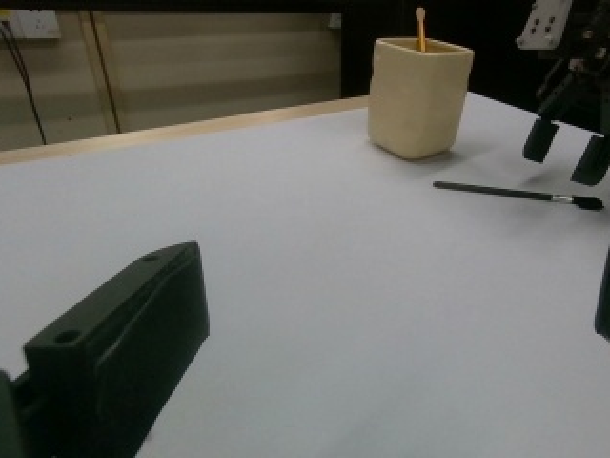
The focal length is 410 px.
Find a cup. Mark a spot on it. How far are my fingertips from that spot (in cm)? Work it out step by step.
Where the fingertips would meet: pixel (398, 253), depth ≈ 11.2 cm
Cup: pixel (418, 90), depth ≈ 39.6 cm
Forward = object depth − fingertip depth = 39.6 − 11.2 = 28.4 cm
Right of the fingertips ≈ 4.6 cm
Down from the fingertips ≈ -13.9 cm
Straight-line distance = √(forward² + right² + down²) = √(28.4² + 4.6² + (-13.9)²) = 32.0 cm
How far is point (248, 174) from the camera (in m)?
0.38
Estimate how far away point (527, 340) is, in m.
0.24
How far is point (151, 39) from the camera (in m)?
1.30
